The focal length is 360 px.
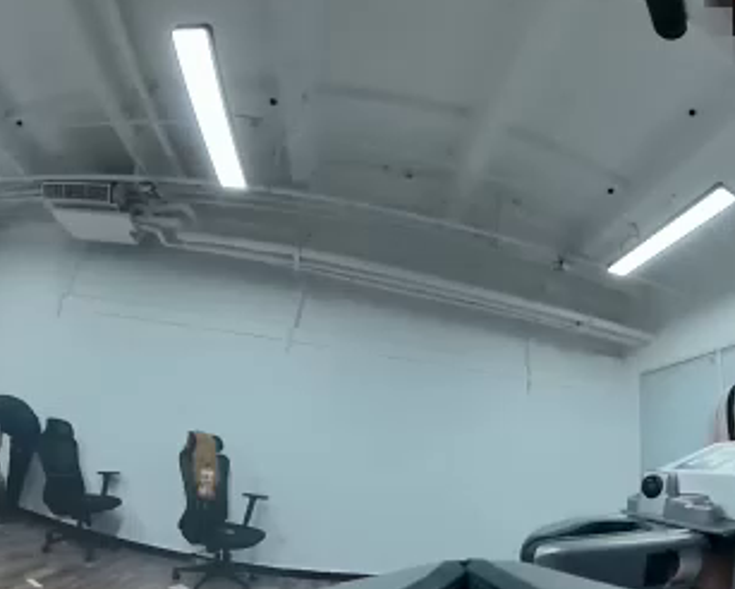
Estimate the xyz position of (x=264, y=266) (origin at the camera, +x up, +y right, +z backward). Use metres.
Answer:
(0.307, -1.092, -4.007)

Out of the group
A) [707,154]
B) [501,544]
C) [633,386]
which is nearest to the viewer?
[707,154]

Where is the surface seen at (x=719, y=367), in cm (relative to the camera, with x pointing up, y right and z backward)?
(-51.6, 334.8, -242.0)

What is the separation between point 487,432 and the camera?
333.1 centimetres

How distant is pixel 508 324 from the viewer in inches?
154.07

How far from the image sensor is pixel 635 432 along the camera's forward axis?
338.3 centimetres

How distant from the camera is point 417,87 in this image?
288.1cm

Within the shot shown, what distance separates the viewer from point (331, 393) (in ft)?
11.29

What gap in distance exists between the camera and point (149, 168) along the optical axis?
3.62m

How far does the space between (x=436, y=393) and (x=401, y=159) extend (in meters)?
2.34

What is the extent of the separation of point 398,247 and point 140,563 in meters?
3.83

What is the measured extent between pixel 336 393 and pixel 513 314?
6.406ft

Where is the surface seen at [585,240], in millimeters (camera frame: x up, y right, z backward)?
(719, 2402, -3697)

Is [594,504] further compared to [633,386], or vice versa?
[633,386]

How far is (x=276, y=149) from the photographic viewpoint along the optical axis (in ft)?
11.83

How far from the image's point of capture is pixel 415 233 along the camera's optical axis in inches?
158.57

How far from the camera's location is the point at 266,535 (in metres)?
2.83

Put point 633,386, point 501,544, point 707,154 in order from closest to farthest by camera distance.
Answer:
point 707,154 < point 501,544 < point 633,386

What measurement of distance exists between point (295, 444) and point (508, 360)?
2396 millimetres

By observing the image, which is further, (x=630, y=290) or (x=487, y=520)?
(x=630, y=290)

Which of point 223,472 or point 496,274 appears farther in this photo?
point 496,274

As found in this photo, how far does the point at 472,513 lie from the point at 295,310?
2727 mm

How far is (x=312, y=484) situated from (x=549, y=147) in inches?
147.80
